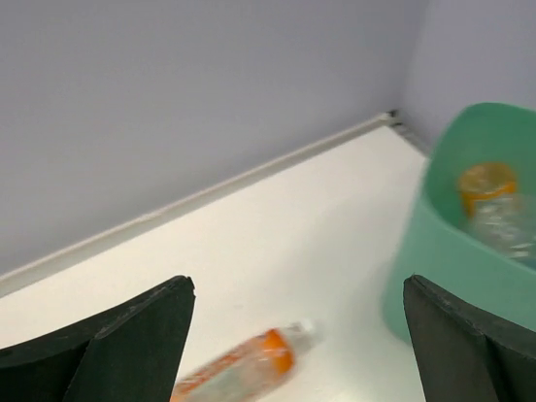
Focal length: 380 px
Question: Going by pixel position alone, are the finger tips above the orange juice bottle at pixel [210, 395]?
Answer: yes

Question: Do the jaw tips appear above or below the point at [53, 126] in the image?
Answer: below

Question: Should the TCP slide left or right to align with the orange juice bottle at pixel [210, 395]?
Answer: left

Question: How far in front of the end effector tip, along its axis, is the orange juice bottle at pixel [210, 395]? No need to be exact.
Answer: 0.04 m

